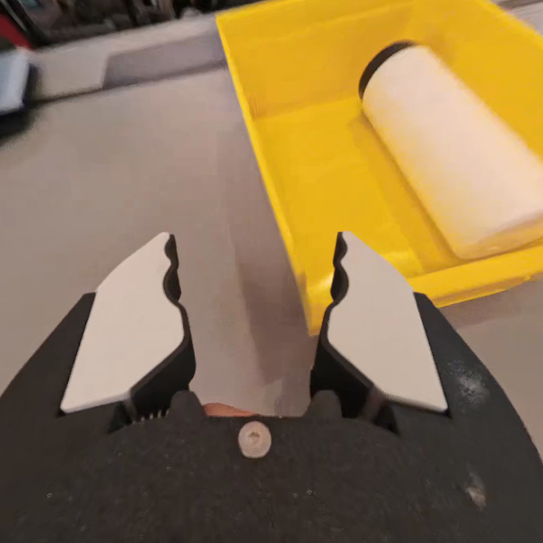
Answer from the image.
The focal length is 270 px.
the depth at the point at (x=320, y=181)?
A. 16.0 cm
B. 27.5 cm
B.
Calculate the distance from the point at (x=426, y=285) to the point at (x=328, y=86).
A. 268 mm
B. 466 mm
A.
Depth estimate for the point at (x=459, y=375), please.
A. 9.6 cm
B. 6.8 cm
B.
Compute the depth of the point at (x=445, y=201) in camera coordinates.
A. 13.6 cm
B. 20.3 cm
B.
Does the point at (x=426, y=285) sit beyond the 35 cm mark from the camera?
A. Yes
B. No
B.
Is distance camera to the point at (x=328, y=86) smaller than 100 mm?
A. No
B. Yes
A.
